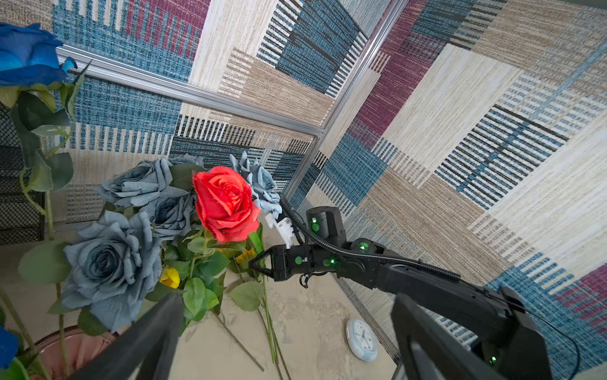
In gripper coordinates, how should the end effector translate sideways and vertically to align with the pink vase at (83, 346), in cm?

left: 24.4, down: 18.0

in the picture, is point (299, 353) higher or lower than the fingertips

lower

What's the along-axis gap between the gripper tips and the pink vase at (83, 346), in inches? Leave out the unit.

3.1

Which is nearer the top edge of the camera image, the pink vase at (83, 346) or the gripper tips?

the gripper tips

